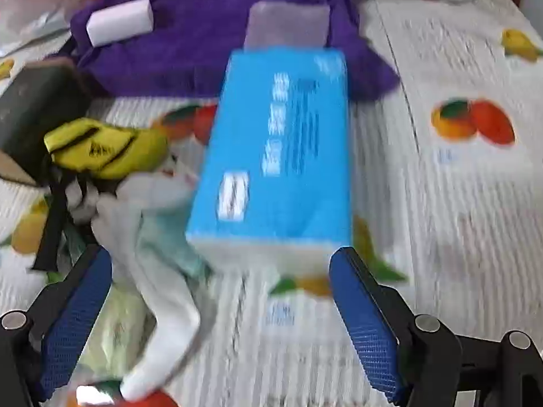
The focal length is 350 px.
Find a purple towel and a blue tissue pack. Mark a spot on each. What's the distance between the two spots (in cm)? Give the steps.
Purple towel: pixel (214, 33), depth: about 38.2 cm
Blue tissue pack: pixel (276, 159), depth: about 19.4 cm
Difference in the image plane: about 14.7 cm
Depth difference = 38.2 - 19.4 = 18.8 cm
Distance = sqrt(difference in the image plane^2 + depth difference^2) = sqrt(14.7^2 + 18.8^2) = 23.9 cm
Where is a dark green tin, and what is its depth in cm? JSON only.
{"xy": [25, 119], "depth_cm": 28.1}
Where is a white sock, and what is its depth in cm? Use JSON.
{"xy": [167, 298], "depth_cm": 20.0}
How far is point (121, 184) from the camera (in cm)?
24.4
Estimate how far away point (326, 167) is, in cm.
18.5
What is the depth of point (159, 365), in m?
0.185
